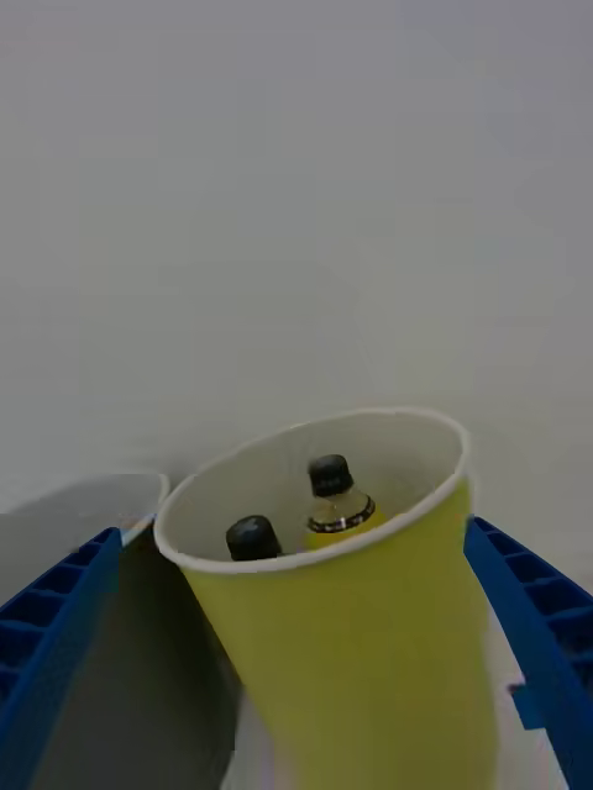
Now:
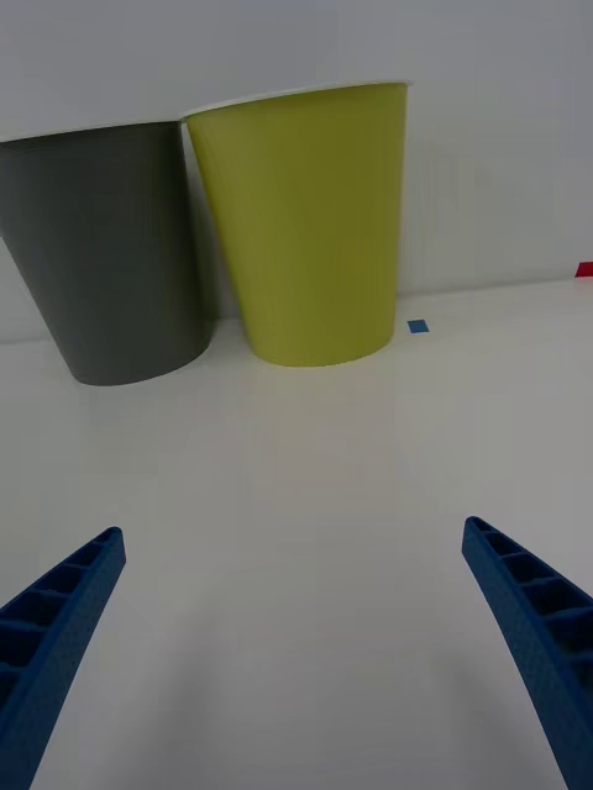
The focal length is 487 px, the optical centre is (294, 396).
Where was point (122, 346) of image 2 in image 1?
out of view
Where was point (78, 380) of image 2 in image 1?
out of view
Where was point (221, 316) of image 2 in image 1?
hidden
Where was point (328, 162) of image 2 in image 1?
[369, 612]
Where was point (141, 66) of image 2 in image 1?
[109, 408]
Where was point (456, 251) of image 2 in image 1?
[541, 538]
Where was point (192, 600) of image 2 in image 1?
out of view
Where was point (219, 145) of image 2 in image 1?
[203, 587]
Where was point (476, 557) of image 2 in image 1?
on the gripper
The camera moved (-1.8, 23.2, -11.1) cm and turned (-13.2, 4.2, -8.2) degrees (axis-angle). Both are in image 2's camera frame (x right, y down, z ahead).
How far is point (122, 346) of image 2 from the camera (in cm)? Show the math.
In image 1: out of view, so can't triangulate
Depth ≈ 47.0 cm
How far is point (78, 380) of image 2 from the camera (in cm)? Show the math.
In image 1: out of view, so can't triangulate
Depth ≈ 51.2 cm
